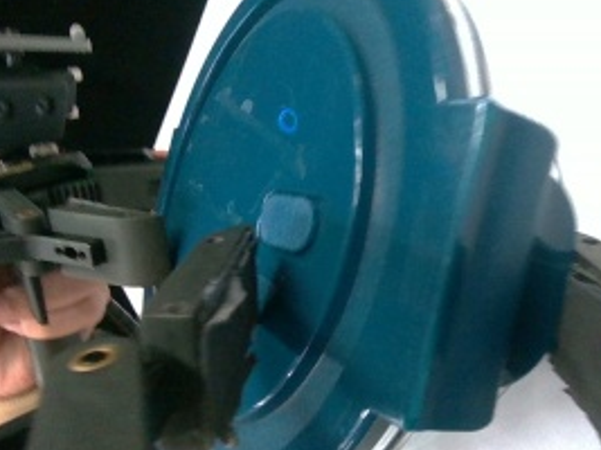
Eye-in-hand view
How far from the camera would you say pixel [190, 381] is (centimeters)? 6.9 centimetres
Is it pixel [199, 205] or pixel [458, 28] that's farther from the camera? pixel [199, 205]
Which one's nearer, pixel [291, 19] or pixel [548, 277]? pixel [548, 277]
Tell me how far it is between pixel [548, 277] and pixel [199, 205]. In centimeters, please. 10.6 centimetres
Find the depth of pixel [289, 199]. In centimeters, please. 10.6 centimetres
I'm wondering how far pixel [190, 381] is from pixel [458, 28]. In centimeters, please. 6.6 centimetres
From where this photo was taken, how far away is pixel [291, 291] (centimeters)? 9.0 centimetres
